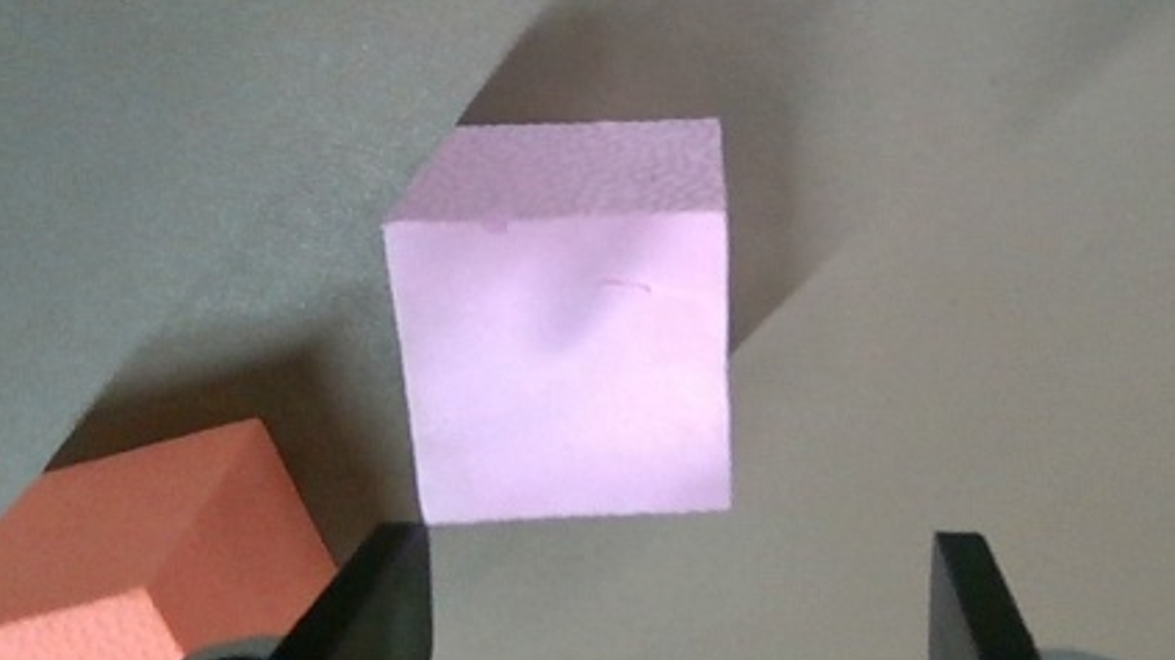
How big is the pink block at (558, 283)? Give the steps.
Real span ~ 8.0 cm
Opposite edges: (550, 126), (570, 514)
Apparent span = sqrt((570 - 550)**2 + (514 - 126)**2) = 389 px
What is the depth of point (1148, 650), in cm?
30.4
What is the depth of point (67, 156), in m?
0.24
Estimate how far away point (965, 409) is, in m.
0.27
